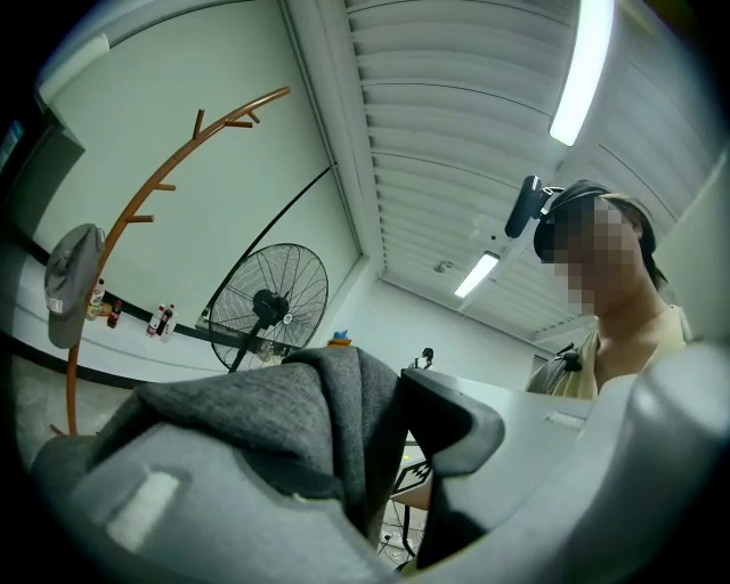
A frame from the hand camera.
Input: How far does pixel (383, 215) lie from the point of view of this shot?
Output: 2.56 meters
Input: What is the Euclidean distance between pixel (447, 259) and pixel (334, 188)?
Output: 2.03 meters
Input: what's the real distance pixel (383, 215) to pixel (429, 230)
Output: 0.75 meters
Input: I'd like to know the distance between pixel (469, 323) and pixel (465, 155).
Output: 3.32 meters
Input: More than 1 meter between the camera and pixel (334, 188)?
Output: yes
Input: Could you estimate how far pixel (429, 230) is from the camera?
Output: 2.37 meters
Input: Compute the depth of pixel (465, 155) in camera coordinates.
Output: 1.25 meters
